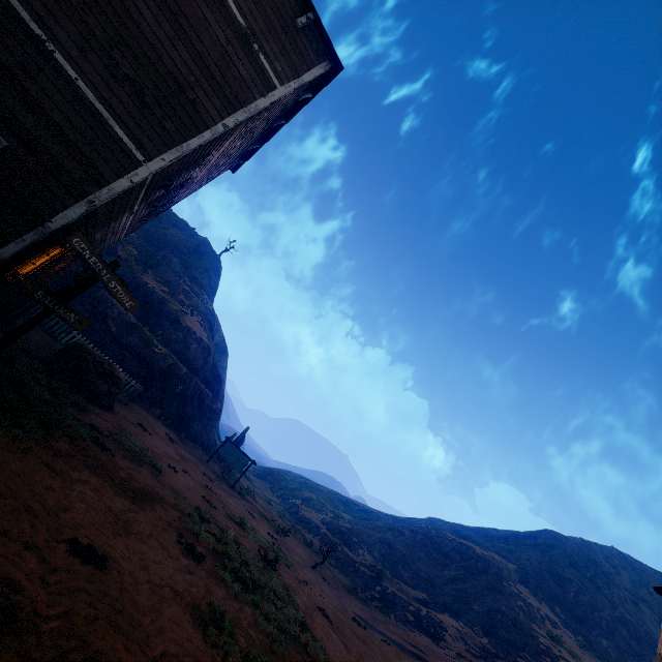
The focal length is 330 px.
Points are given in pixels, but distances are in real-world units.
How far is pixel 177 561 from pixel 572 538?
205 feet

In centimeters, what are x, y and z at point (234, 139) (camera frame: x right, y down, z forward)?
(-278, -551, 950)

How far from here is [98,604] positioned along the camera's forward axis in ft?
13.3

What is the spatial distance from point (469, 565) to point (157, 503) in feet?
116

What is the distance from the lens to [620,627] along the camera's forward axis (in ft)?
107

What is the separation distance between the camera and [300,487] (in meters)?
54.4

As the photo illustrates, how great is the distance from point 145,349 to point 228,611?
1977 centimetres

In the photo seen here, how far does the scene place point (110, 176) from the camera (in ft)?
20.8

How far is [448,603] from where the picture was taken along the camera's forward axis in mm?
27578

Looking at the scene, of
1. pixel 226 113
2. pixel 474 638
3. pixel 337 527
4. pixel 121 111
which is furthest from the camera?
pixel 337 527

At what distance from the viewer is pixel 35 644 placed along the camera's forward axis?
119 inches

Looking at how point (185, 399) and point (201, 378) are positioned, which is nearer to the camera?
point (185, 399)

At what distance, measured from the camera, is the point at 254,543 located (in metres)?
13.2

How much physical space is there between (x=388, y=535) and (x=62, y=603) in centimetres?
4105

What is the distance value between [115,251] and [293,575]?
2793 cm

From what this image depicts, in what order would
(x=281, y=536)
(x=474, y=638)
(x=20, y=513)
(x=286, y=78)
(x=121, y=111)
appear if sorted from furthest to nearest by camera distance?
(x=474, y=638) > (x=281, y=536) > (x=286, y=78) > (x=121, y=111) > (x=20, y=513)

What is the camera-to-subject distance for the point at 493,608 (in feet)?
87.1

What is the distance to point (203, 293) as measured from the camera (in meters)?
45.0

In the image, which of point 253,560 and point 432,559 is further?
point 432,559

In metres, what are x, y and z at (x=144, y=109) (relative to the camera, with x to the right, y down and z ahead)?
(-3.73, -4.44, 6.62)

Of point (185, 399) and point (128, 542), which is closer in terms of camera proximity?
point (128, 542)

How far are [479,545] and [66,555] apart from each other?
52457 mm

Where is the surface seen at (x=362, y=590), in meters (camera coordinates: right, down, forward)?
(2.43, 19.94, 25.47)
